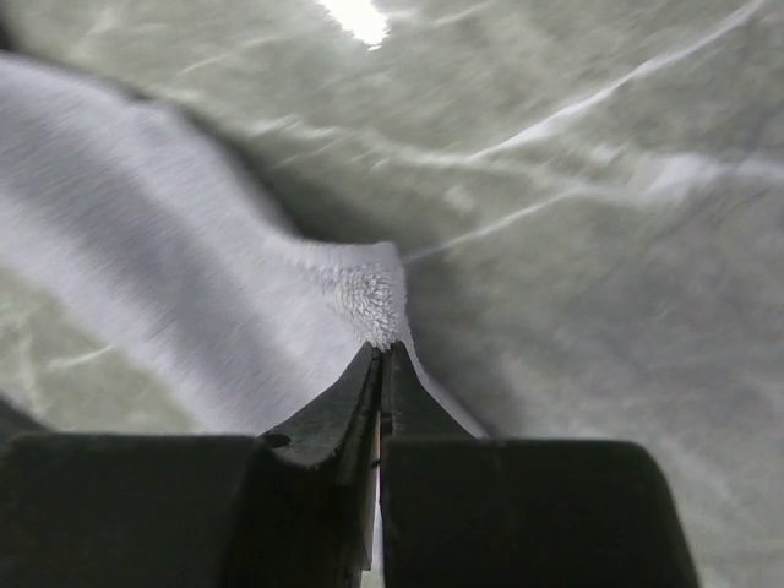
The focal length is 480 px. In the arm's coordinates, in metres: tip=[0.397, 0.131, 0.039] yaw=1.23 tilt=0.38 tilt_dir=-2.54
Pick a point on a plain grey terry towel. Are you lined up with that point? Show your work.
Plain grey terry towel: at (131, 219)
Where the gripper would land: (410, 300)
Offset right in the image ≈ -0.105 m
Offset up in the image ≈ 0.019 m
Image right, in the arm's axes = (cos(yaw), sin(yaw)) = (cos(1.23), sin(1.23)) = (0.334, 0.942)
Image up, in the arm's axes = (-sin(yaw), cos(yaw)) = (-0.942, 0.334)
Move = offset right * image right + offset up * image up = -0.105 * (0.334, 0.942) + 0.019 * (-0.942, 0.334) = (-0.053, -0.093) m
Target = tip + move = (0.397, 0.131) + (-0.053, -0.093) = (0.344, 0.038) m
Distance to move = sqrt((-0.053)^2 + (-0.093)^2) = 0.107 m
Lined up (within 0.02 m)? 0.107 >= 0.02, so no
